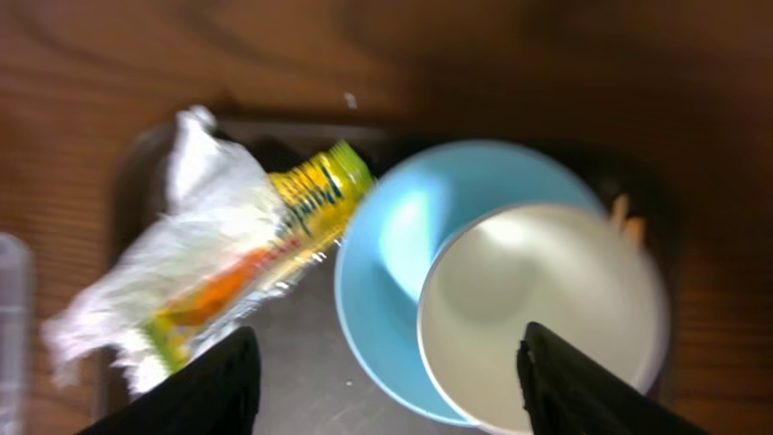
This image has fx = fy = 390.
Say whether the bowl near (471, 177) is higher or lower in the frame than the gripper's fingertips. higher
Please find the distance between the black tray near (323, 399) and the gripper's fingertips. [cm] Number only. 14.6
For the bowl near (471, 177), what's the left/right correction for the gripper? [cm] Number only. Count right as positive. +4.0
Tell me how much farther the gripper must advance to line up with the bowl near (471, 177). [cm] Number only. 9.7
